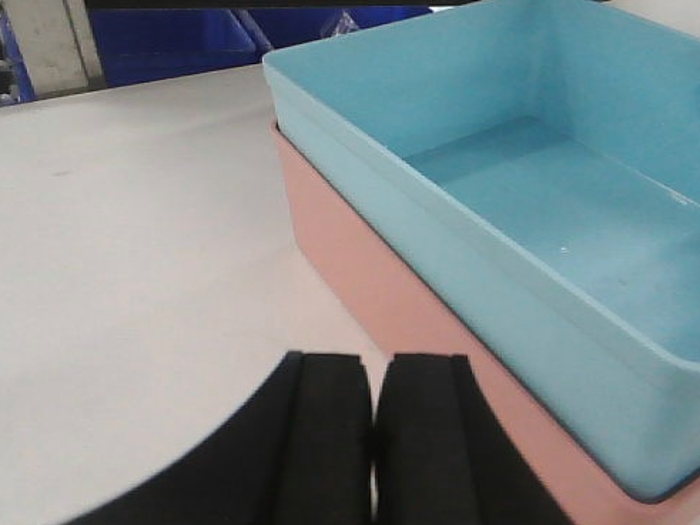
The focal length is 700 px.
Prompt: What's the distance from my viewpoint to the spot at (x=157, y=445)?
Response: 370 millimeters, roughly.

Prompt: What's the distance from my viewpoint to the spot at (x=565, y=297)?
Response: 234 millimeters, roughly.

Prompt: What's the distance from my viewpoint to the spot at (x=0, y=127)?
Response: 565 millimeters, roughly.

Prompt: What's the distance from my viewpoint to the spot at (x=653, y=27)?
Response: 422 millimeters, roughly.

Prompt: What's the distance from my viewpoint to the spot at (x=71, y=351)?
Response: 412 millimeters, roughly.

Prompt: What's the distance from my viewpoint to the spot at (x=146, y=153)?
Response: 549 millimeters, roughly.

